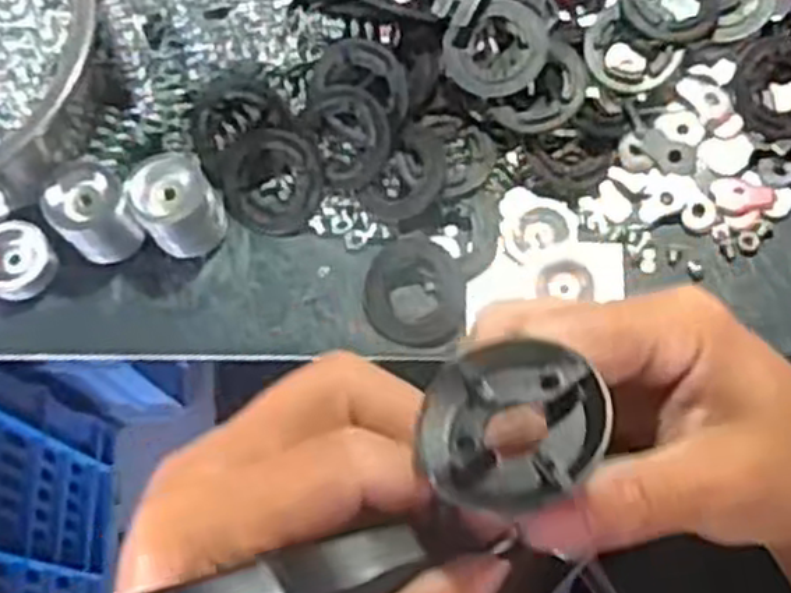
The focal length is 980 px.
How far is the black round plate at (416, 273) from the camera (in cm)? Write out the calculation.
Opposite edges: (414, 235), (414, 348)
Actual size ≈ 5.4 cm
Size in pixels = 348 - 235 = 113 px
Distance from the camera = focal length * actual size / size in pixels = 980 * 5.4 / 113 = 46.8 cm
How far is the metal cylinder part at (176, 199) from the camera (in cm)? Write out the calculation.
Opposite edges: (148, 159), (208, 255)
Actual size ≈ 5.2 cm
Size in pixels = sqrt((208 - 148)^2 + (255 - 159)^2) = 113 px
Distance from the camera = focal length * actual size / size in pixels = 980 * 5.2 / 113 = 45.1 cm
